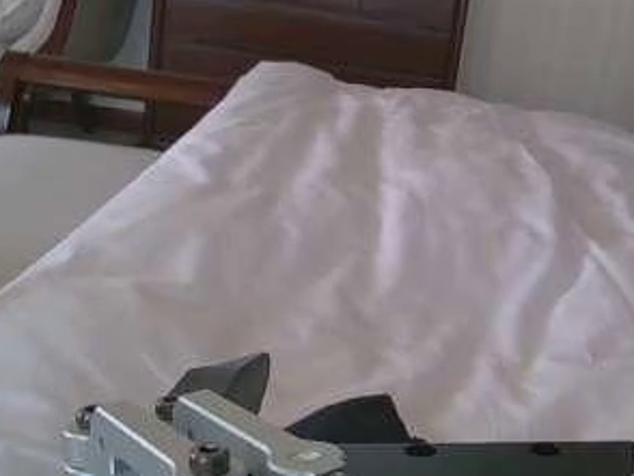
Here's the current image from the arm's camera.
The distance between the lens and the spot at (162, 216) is 727 mm.
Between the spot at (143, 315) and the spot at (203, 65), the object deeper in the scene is the spot at (203, 65).
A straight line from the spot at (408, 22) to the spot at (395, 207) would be 2344 mm long.
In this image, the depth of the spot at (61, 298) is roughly 544 mm.
